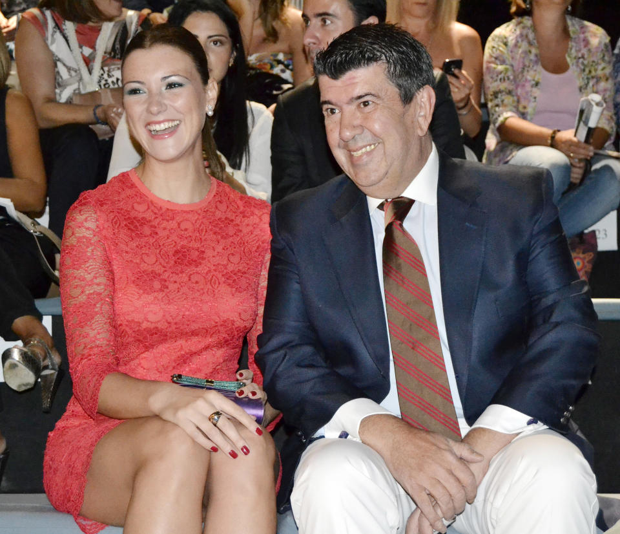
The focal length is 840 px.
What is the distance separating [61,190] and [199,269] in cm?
119

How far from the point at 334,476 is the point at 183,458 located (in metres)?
0.31

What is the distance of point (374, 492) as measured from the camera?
1.70 meters

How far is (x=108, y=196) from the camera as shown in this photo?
2.20 meters

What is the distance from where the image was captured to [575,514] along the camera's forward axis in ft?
5.23

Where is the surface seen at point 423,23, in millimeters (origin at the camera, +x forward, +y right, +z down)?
(3658, 499, -1065)

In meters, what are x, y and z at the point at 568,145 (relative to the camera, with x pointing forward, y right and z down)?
(3.36, 1.04, -0.49)

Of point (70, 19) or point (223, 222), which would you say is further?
point (70, 19)

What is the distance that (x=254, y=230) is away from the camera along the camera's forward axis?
231cm

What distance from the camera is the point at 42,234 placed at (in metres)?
2.78

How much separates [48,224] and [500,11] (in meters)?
2.54

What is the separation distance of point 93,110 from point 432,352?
6.71ft

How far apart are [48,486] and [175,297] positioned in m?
0.55

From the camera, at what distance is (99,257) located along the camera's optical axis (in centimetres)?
208

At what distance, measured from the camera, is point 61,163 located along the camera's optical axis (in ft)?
10.4

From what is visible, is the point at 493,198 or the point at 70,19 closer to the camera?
the point at 493,198

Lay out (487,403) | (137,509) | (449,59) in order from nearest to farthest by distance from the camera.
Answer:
(137,509), (487,403), (449,59)

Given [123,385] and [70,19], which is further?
[70,19]

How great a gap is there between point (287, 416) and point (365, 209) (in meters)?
0.54

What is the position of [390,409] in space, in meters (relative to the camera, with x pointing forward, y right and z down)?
(2.01, 0.19, 0.34)

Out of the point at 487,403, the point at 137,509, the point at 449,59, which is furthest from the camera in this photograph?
the point at 449,59

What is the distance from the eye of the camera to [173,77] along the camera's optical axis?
89.3 inches

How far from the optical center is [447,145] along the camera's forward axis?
2.94m
